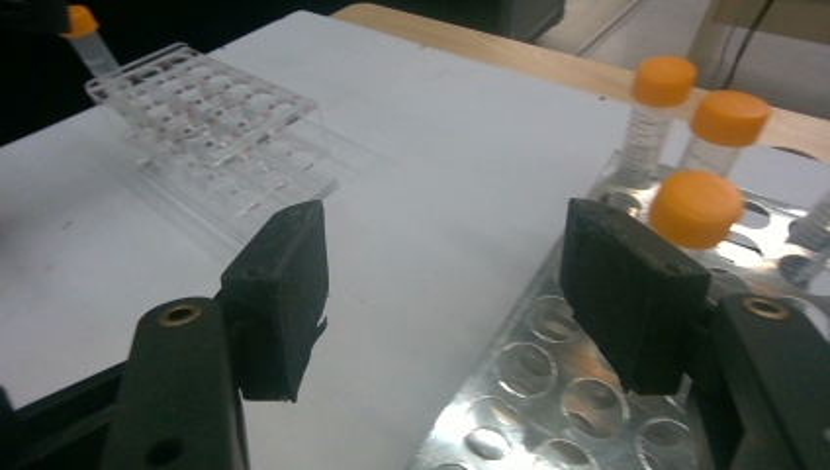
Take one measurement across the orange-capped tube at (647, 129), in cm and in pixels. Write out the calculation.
True size: about 5.9 cm
Endpoints: (628, 187), (671, 57)
Size in the image = sqrt((671 - 628)^2 + (187 - 57)^2) = 137 px
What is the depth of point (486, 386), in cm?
14.0
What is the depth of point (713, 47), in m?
1.323
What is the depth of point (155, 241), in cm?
29.3
